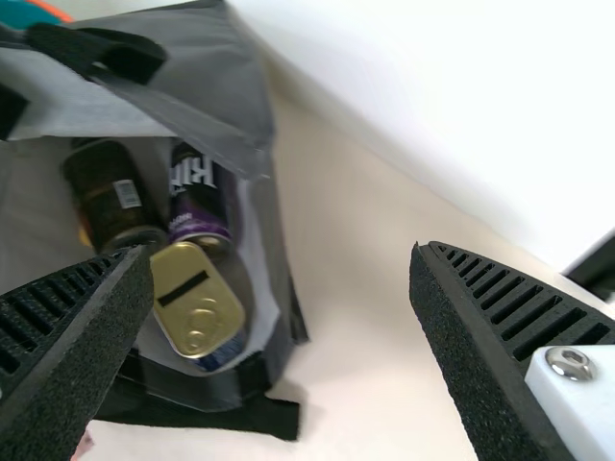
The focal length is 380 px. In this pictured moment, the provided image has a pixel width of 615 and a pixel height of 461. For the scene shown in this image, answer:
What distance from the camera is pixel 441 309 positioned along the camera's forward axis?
0.09 meters

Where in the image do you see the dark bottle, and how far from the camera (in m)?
(110,197), 0.324 m

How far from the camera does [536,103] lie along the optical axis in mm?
267

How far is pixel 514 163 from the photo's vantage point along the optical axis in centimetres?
31.1

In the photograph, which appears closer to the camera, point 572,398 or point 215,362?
point 572,398

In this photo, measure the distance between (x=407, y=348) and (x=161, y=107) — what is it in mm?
257

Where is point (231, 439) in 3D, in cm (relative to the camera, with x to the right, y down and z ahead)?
(-5.8, 15.7, 28.0)

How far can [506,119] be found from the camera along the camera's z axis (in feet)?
0.95

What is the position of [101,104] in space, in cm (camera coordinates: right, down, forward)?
(-10.4, -6.3, 18.8)

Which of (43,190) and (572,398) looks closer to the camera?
(572,398)

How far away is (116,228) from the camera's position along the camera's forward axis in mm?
311

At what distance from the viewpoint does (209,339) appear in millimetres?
277

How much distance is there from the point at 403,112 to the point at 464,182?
3.54 inches

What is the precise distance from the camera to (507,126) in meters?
0.29

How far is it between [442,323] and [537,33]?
0.784 ft

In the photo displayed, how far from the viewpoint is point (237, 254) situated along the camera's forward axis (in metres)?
0.36

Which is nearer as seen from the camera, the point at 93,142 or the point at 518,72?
the point at 518,72

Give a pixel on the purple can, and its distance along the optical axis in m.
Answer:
(199,202), 0.328 m

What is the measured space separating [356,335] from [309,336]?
0.128 feet
